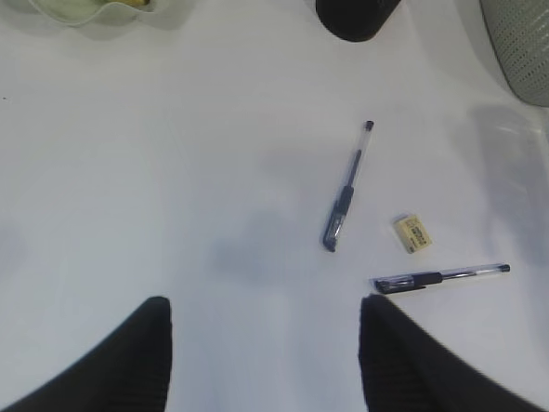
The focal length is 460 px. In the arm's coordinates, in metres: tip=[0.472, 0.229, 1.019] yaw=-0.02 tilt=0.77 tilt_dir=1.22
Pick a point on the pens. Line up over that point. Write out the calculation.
Pens: at (344, 191)
Going straight down, the gripper lands at: (162, 358)
Error right in the picture ≈ 0.155 m
Error up in the picture ≈ 0.152 m
Picture right, in the arm's axes = (cos(yaw), sin(yaw)) = (cos(-0.02), sin(-0.02)) = (1.000, -0.020)
Picture up, in the arm's axes = (-sin(yaw), cos(yaw)) = (0.020, 1.000)
Move = error right × picture right + error up × picture up = 0.155 × (1.000, -0.020) + 0.152 × (0.020, 1.000) = (0.158, 0.149) m
New position = tip + move = (0.472, 0.229) + (0.158, 0.149) = (0.630, 0.378) m
Length of the move = √(0.158² + 0.149²) = 0.217 m
Lined up before moving (within 0.02 m)? 0.217 ≥ 0.02, so no
